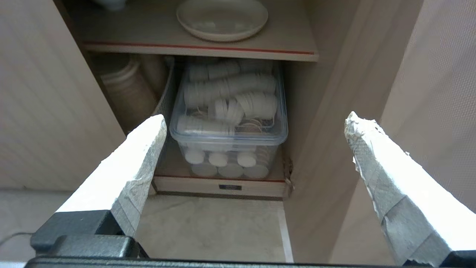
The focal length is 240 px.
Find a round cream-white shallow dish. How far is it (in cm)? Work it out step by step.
Location: (222, 18)
Opposite edges: (178, 21), (267, 21)
Apparent size = 267 - 178 = 89 px
Physical size: about 19.7 cm
Depth = focal length * physical size / apparent size = 240 * 19.7 / 89 = 53.1 cm
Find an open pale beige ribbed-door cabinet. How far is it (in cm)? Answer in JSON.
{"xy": [55, 111], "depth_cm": 46.8}
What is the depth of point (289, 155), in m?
0.68
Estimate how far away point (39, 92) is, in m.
0.43
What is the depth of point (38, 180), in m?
0.72
